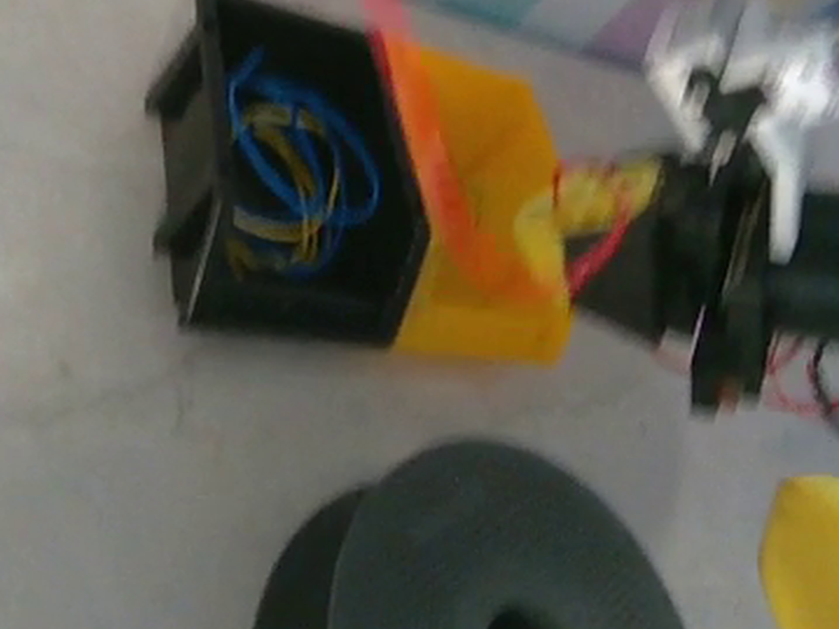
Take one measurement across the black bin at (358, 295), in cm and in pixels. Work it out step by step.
Actual size: about 13.5 cm
Edge pixels: (163, 152), (412, 177)
Size in the image = sqrt((412 - 163)^2 + (177 - 152)^2) = 250 px
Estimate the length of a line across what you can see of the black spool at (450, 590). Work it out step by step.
Actual size: about 19.0 cm
Edge pixels: (265, 590), (664, 590)
Size in the image = 664 - 265 = 399 px
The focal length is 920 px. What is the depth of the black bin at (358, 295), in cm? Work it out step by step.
Depth = focal length * actual size / size in the image = 920 * 13.5 / 250 = 49.7 cm
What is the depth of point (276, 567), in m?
0.41
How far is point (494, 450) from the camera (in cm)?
42.6
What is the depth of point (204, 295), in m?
0.42
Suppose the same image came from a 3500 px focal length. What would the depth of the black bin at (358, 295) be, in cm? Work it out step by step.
Depth = focal length * actual size / size in the image = 3500 * 13.5 / 250 = 189.0 cm
